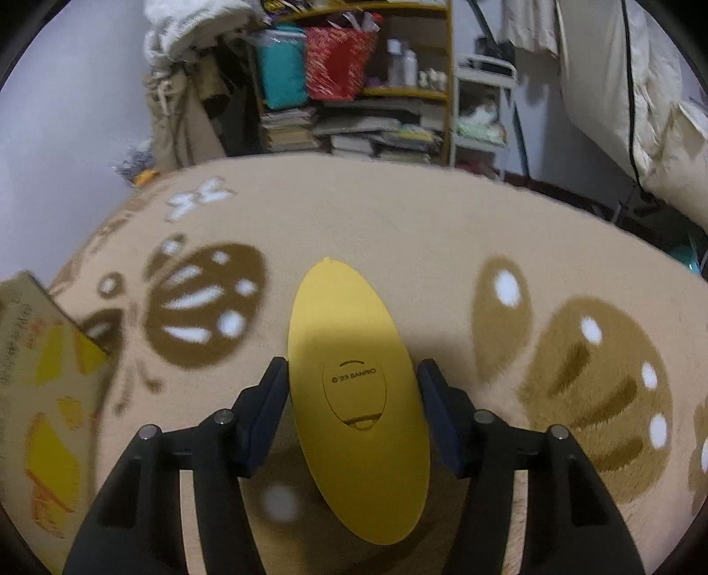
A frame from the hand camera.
Query: What distance is the spot at pixel column 294, row 191 from the camera at?
1. 3.5 inches
2. 10.4 inches
3. 2.0 inches
4. 6.0 inches
Result: 2
Query: i need the depth for the spot at pixel column 358, row 418
1. 10.0 inches
2. 6.3 inches
3. 3.9 inches
4. 15.9 inches
Result: 3
Query: How far into the scene is the spot at pixel column 193, row 148, counting from the camera?
1. 47.2 inches
2. 32.5 inches
Result: 2
Query: What's the z-distance of the spot at pixel column 473, row 167 from the camera?
1. 17.3 inches
2. 34.5 inches
Result: 2
Query: Straight-line distance, the spot at pixel column 457, row 233 to the spot at pixel column 294, row 191?
1. 4.1 inches
2. 16.7 inches
3. 6.5 inches
4. 10.5 inches
Result: 3
Query: From where this photo was taken, how far away is the spot at pixel column 457, row 233?
1. 23.5 inches
2. 8.1 inches
3. 13.8 inches
4. 4.8 inches
Result: 2
Query: Work out how far the spot at pixel column 406, row 207 is from the camera's viewpoint.
1. 43.2 inches
2. 9.1 inches
3. 19.9 inches
Result: 2
